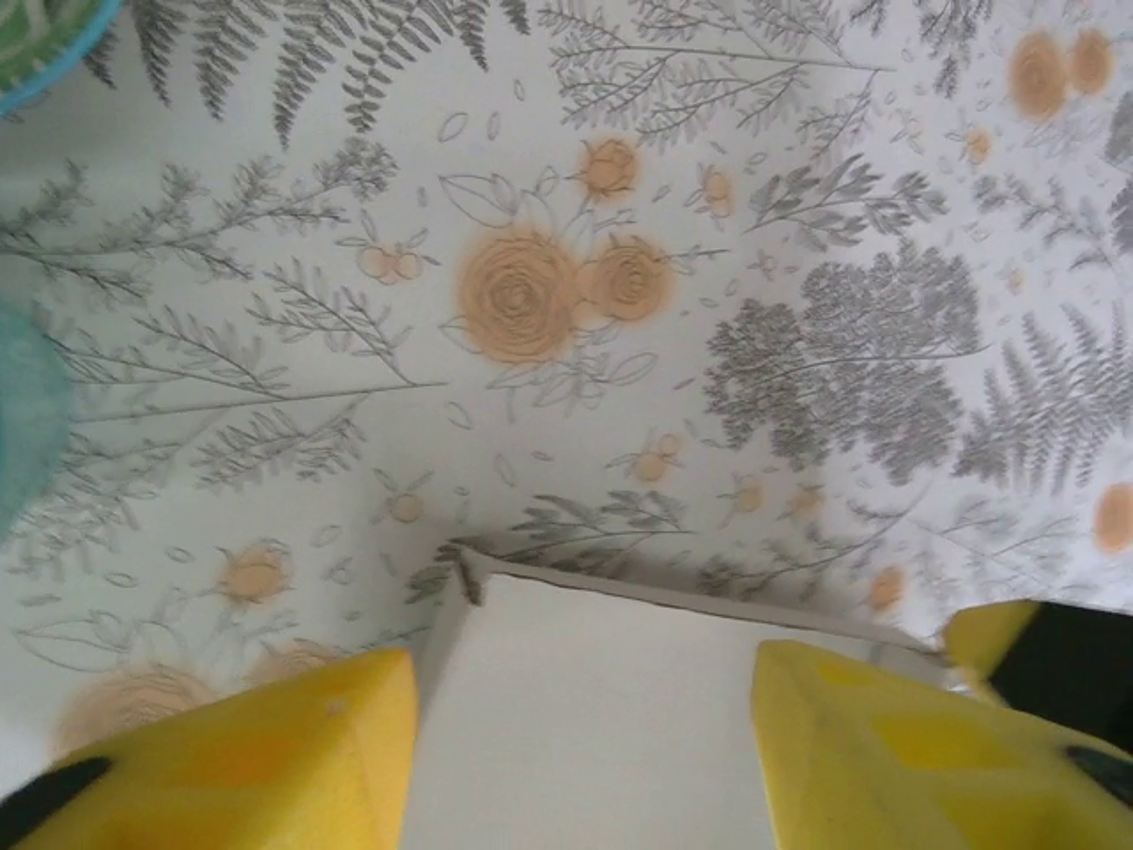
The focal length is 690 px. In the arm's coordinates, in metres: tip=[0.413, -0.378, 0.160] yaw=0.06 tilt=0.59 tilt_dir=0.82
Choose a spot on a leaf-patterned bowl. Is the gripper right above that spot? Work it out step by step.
Leaf-patterned bowl: at (41, 48)
Where the gripper would land: (393, 513)
Error right in the image ~ -0.075 m
Error up in the image ~ 0.109 m
Image right, in the arm's axes = (cos(yaw), sin(yaw)) = (cos(0.06), sin(0.06)) = (0.998, 0.060)
Image up, in the arm's axes = (-sin(yaw), cos(yaw)) = (-0.060, 0.998)
Move = error right * image right + error up * image up = -0.075 * (0.998, 0.060) + 0.109 * (-0.060, 0.998) = (-0.081, 0.104) m
Target = tip + move = (0.413, -0.378) + (-0.081, 0.104) = (0.332, -0.274) m
Distance to move = sqrt((-0.081)**2 + 0.104**2) = 0.132 m
Lined up (within 0.02 m)? 0.132 >= 0.02, so no
